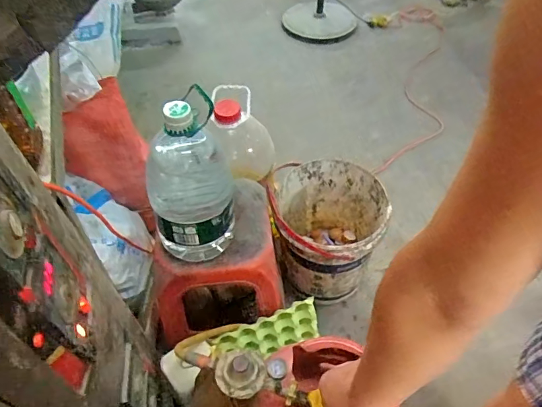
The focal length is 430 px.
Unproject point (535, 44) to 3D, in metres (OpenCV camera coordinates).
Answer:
(0.129, -0.078, 0.210)

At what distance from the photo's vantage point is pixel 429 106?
2.151 metres

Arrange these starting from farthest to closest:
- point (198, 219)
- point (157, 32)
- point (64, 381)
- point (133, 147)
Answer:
point (157, 32)
point (133, 147)
point (198, 219)
point (64, 381)

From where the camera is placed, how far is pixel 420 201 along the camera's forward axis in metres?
1.640

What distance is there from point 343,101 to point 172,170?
149.3 centimetres

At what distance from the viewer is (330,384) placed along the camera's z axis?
0.630 meters

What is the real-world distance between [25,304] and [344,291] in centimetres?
109.5

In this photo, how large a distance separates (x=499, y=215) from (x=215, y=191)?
63.3cm

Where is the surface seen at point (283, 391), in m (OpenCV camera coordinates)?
(0.021, 0.309, 0.704)

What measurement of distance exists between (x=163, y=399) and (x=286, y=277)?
1.686 ft

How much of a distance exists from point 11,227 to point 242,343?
2.609ft

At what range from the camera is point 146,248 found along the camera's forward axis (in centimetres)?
112.8

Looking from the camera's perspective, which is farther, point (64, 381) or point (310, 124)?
point (310, 124)

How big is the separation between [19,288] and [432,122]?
78.17 inches

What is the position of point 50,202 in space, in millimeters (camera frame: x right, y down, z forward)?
(-273, -1, 528)

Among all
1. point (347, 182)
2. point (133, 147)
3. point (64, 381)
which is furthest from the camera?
point (347, 182)

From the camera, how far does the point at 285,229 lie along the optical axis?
1.097 meters

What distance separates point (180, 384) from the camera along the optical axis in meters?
0.905

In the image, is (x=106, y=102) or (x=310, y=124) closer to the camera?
(x=106, y=102)

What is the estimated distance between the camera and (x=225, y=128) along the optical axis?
49.56 inches

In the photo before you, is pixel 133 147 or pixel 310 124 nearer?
pixel 133 147

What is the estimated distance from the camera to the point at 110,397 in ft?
2.004

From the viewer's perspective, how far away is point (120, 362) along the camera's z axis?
0.678m
